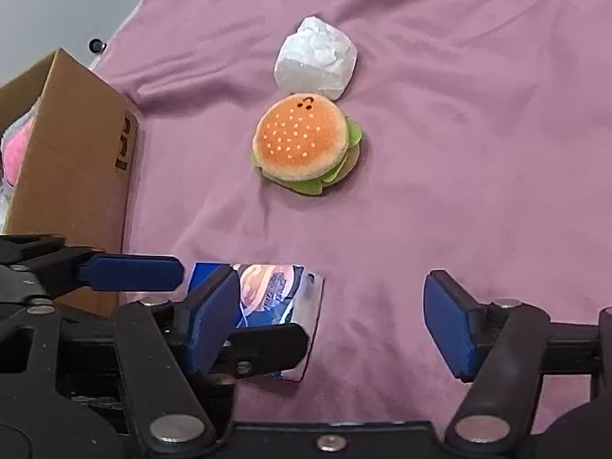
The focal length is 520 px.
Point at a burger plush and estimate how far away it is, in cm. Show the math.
Location: (307, 145)
Edge pixels: (273, 181), (338, 109)
Apparent size = sqrt((338 - 273)**2 + (181 - 109)**2) = 97 px
True size ~ 5.1 cm
Distance = focal length * true size / apparent size = 520 * 5.1 / 97 = 27.3 cm
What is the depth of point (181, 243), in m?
0.312
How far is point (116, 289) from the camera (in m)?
0.235
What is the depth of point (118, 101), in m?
0.387
